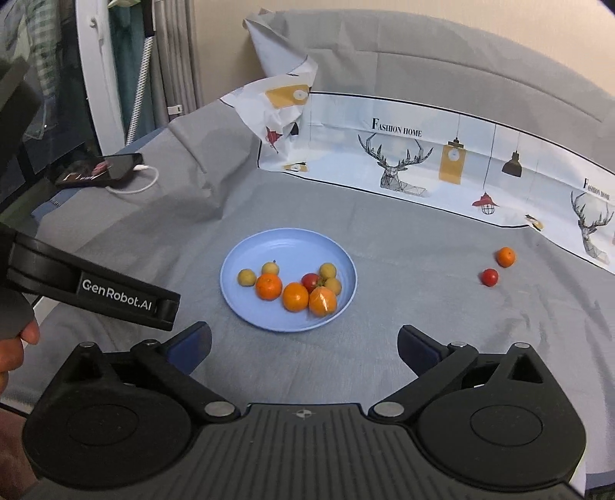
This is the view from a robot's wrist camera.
quick check: the point at 510,72 or the point at 100,110 closer to cam?
point at 510,72
Checking: how far is the point at 413,337 from my camera right now in m? Digits only.
0.115
Camera distance of the point at 486,307 in m? Digits only.
0.392
Along the viewing direction, how far away is the point at 403,107 in m? Digits only.
0.605
